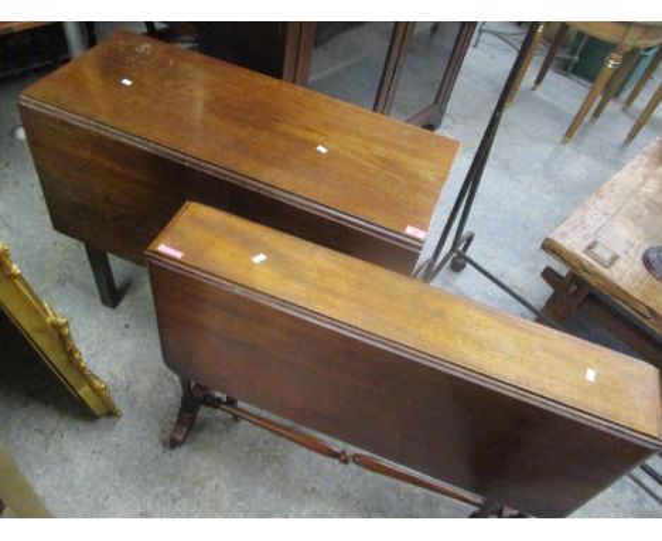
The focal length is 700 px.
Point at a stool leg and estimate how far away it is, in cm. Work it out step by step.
Location: (596, 89)
Edges: (565, 142), (623, 46)
Span in the image = √((623 − 565)² + (142 − 46)²) = 112 px
Actual span ≈ 41.0 cm
Depth = focal length × actual span ÷ span in the image = 700 × 41.0 ÷ 112 = 256.2 cm
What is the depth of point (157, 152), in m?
1.461
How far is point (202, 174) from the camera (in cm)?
145.7
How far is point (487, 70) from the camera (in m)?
3.186
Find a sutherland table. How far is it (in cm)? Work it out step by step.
Location: (224, 156)
Edges: (24, 122), (440, 190)
Span in the image = √((440 − 24)² + (190 − 122)²) = 422 px
Actual span ≈ 90.9 cm
Depth = focal length × actual span ÷ span in the image = 700 × 90.9 ÷ 422 = 150.8 cm
